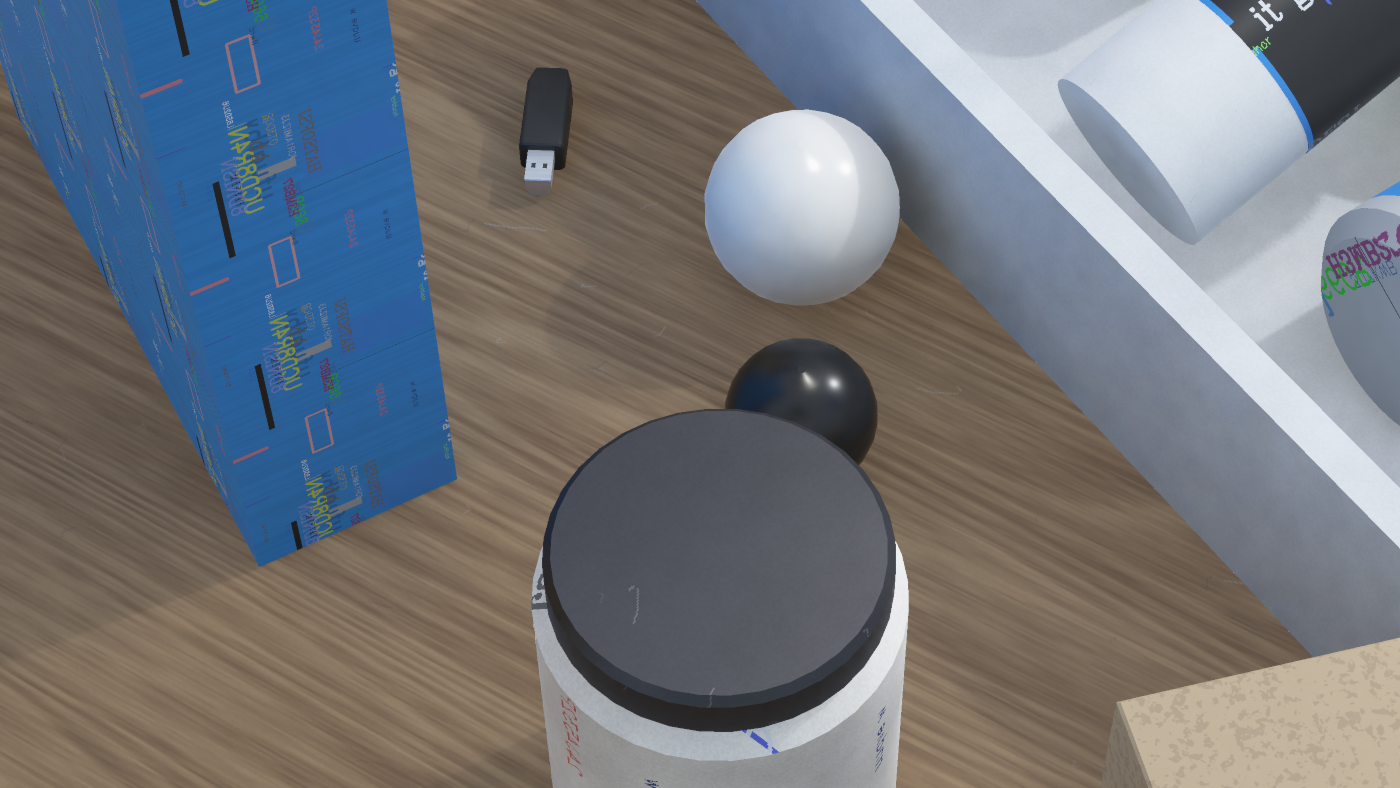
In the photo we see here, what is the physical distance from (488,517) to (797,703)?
0.634 ft

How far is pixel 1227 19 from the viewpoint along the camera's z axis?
829mm

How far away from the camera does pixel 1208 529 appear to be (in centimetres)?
84.3

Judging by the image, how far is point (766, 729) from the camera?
0.692 meters

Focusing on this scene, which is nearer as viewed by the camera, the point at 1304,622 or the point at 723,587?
the point at 723,587

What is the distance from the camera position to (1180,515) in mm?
854

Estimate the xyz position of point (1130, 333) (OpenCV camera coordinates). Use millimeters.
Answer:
(117, -16, 826)

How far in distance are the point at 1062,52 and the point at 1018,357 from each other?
117 millimetres

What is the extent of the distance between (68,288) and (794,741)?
1.047 feet

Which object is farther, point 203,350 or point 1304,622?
point 1304,622

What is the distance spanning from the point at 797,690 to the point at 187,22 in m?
0.201

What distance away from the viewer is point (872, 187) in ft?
2.835

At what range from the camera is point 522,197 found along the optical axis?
0.925 metres

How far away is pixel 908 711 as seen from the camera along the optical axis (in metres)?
0.819

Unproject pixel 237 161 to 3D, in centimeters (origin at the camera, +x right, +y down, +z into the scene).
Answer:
(-10.9, -5.5, 71.9)

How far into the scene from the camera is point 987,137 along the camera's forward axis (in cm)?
84.2

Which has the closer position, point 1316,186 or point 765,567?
point 765,567

